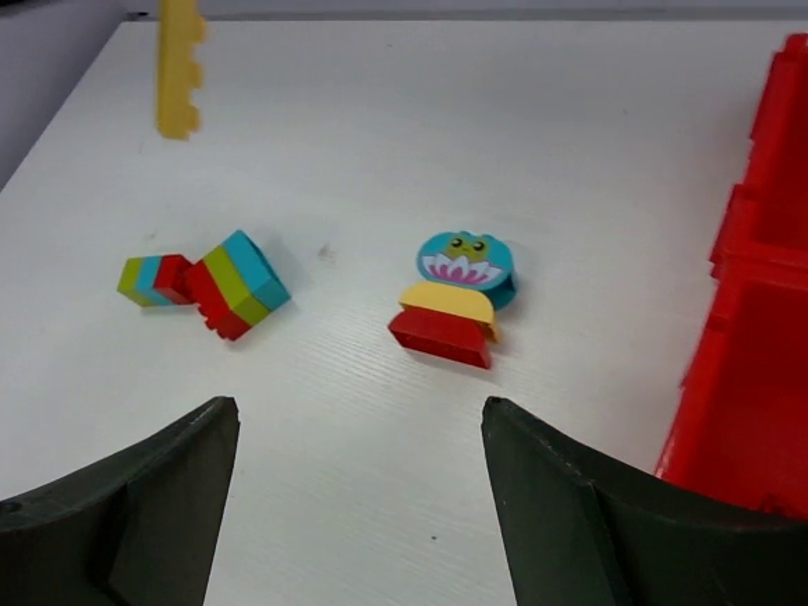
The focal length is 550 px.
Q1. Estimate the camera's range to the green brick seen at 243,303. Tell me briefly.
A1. The depth is 15.9 inches.

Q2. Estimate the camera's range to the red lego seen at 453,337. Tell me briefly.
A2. The depth is 13.0 inches.

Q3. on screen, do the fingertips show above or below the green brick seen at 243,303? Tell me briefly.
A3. The fingertips appear below the green brick seen at 243,303 in the frame.

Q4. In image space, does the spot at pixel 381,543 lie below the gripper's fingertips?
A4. Yes.

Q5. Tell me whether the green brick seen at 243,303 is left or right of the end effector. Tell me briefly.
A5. Easy: left.

